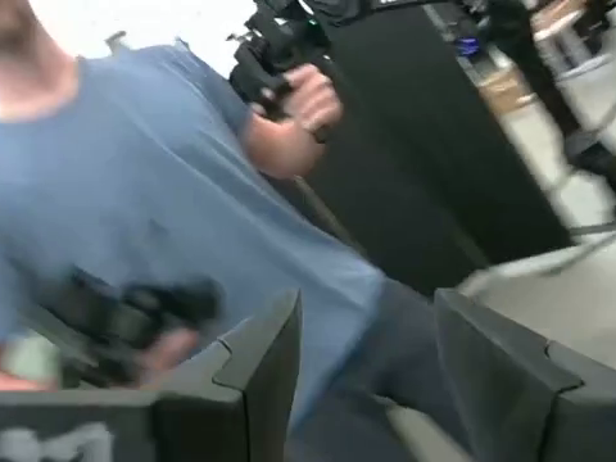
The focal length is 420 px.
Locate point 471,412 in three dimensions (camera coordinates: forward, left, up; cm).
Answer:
(8.2, -3.3, -3.7)

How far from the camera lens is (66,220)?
1.464ft

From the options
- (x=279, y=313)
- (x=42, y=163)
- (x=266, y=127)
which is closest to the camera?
(x=279, y=313)

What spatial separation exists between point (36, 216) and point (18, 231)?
2.6 centimetres

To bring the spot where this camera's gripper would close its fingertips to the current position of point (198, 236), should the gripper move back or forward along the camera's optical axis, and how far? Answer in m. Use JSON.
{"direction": "forward", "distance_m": 0.369}

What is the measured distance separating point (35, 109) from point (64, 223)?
13.5 centimetres

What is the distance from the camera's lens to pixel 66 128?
461 mm

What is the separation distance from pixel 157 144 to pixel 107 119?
0.059 meters

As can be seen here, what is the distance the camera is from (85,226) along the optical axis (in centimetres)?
44.8

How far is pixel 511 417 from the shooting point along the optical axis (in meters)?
0.067

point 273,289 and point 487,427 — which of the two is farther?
point 273,289

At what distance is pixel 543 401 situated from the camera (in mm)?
58

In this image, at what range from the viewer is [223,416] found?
0.169 ft

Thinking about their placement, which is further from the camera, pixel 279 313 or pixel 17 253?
pixel 17 253

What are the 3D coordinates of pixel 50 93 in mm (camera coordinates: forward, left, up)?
(473, 287, 154)

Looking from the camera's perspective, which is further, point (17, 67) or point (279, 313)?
point (17, 67)

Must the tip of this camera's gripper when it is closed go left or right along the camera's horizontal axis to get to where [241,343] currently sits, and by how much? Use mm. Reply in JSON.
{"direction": "left", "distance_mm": 27}

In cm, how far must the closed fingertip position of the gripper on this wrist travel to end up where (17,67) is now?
51.8

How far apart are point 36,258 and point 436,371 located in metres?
0.525

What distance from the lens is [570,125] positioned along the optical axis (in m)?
0.628

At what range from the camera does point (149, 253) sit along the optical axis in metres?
0.463

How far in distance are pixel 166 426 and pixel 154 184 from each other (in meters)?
0.466

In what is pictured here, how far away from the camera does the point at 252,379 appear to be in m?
0.062

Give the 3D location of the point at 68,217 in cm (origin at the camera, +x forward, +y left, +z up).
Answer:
(44.7, 25.3, 1.4)

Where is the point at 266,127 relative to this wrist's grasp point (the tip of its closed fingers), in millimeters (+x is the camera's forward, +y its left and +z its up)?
(505, 76, 171)

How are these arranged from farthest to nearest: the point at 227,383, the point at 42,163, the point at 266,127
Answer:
the point at 266,127 > the point at 42,163 > the point at 227,383
